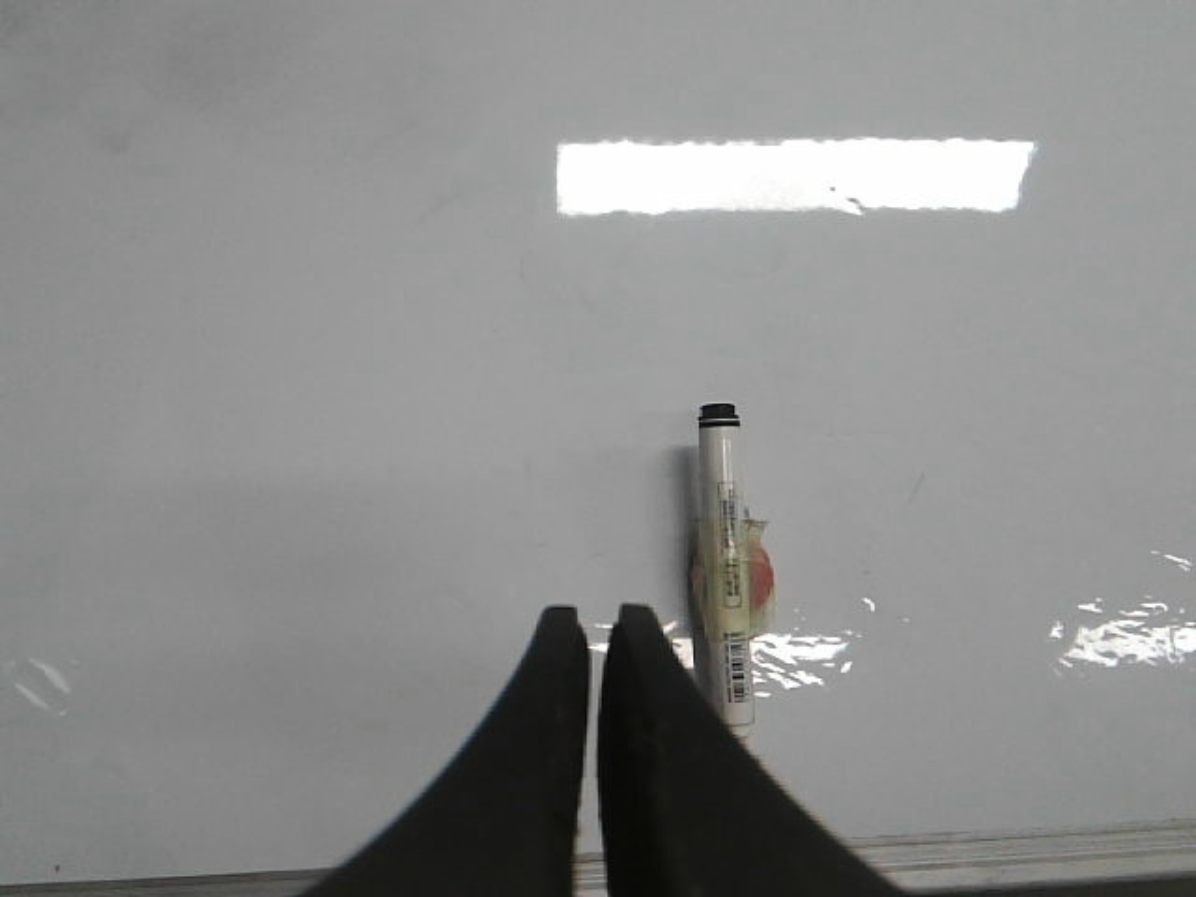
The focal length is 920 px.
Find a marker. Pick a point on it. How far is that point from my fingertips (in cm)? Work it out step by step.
Where the fingertips would meet: at (596, 673), depth ~ 11.6 cm
Marker: at (720, 524), depth ~ 32.9 cm
Forward = object depth - fingertip depth = 32.9 - 11.6 = 21.3 cm
Right of the fingertips ~ 4.4 cm
Down from the fingertips ~ 0.7 cm
Distance = sqrt(forward**2 + right**2 + down**2) = sqrt(21.3**2 + 4.4**2 + 0.7**2) = 21.8 cm
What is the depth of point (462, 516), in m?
0.345
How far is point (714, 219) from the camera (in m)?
0.374
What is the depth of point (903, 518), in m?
0.361
